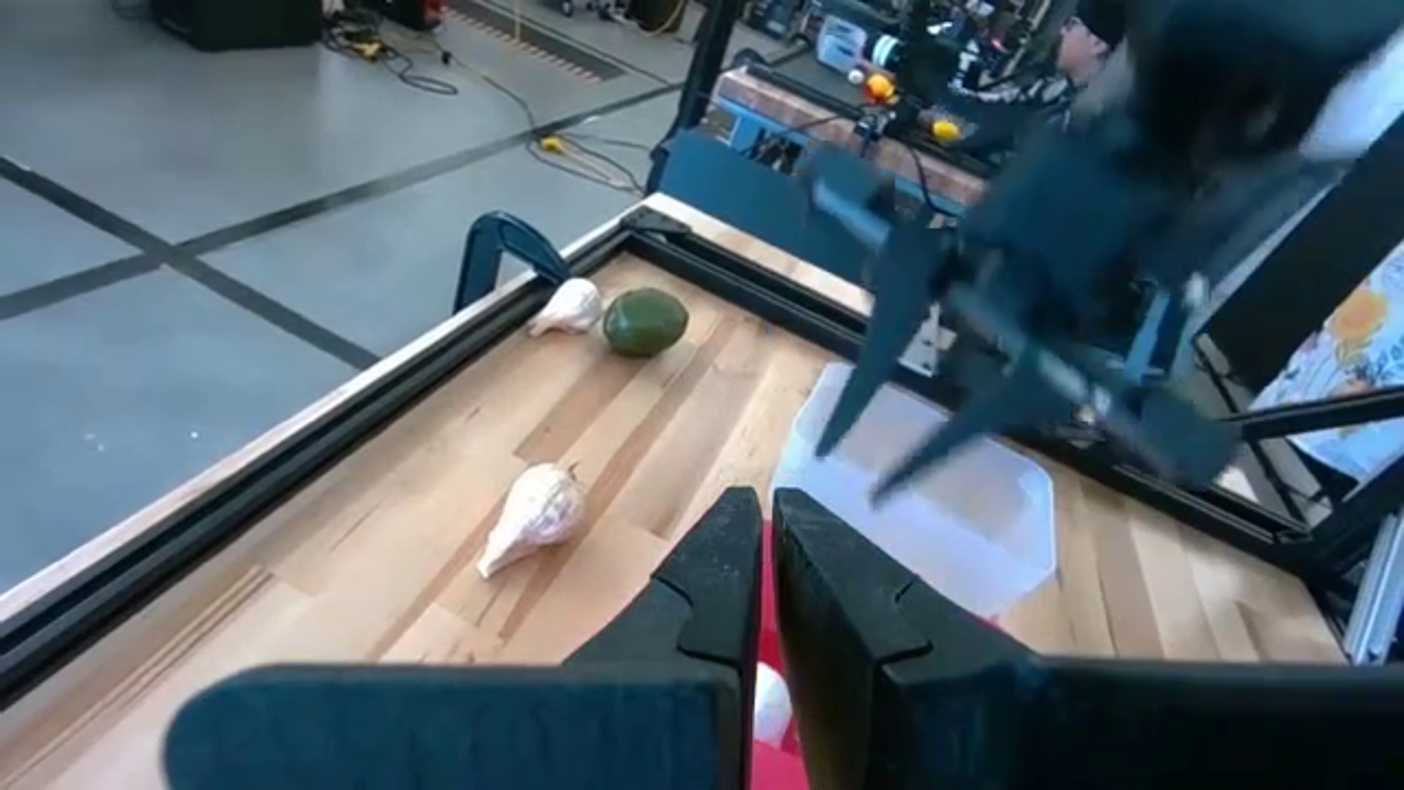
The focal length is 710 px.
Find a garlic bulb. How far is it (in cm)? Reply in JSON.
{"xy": [542, 508], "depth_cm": 38.2}
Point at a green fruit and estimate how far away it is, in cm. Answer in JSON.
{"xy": [646, 317], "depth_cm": 56.5}
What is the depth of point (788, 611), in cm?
8.7
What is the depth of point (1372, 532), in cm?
61.7
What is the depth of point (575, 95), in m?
3.98
